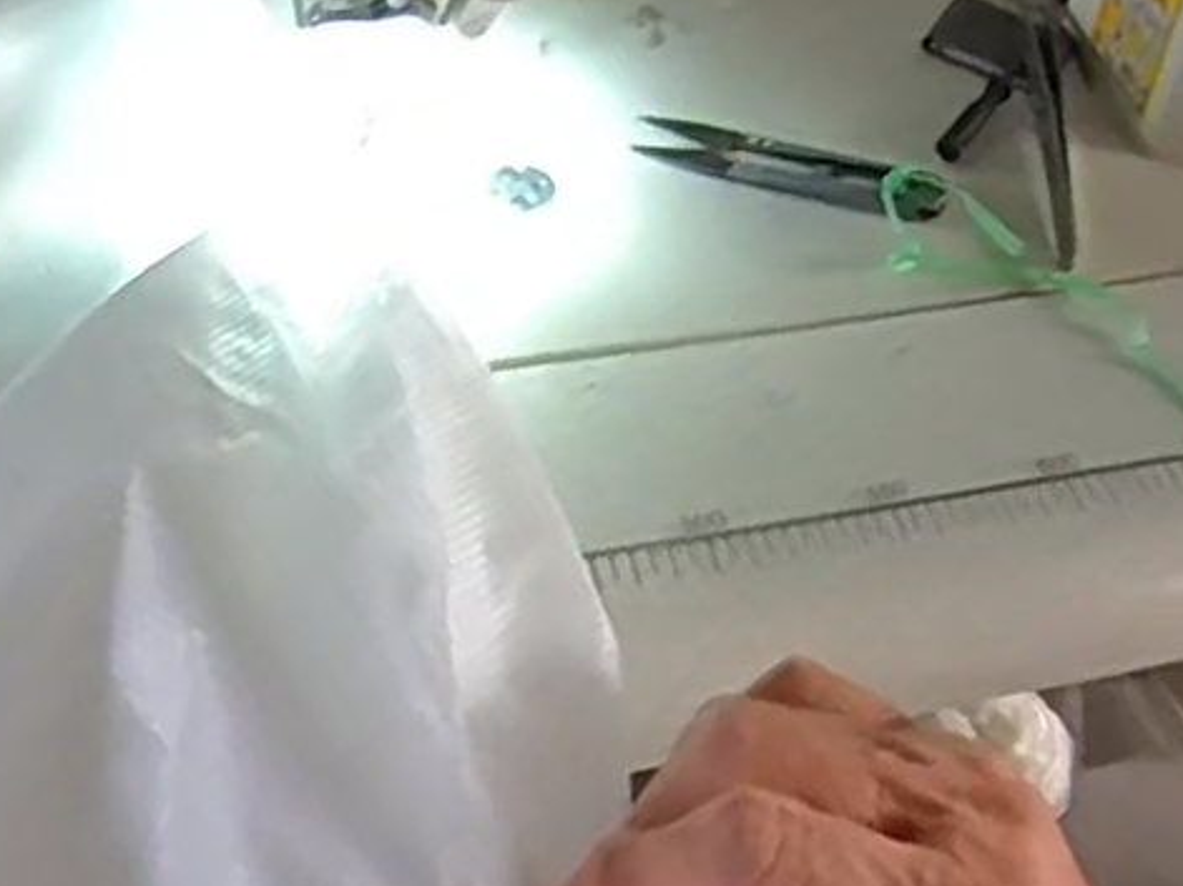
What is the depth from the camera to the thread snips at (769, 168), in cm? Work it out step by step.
Edges: (638, 145), (942, 213)
Real size parallel to the image plane: about 9.9 cm
Size in pixels = sqrt((942 - 638)^2 + (213 - 145)^2) = 312 px
Focal length: about 1540 px
Depth = focal length * real size / size in pixels = 1540 * 9.9 / 312 = 48.9 cm
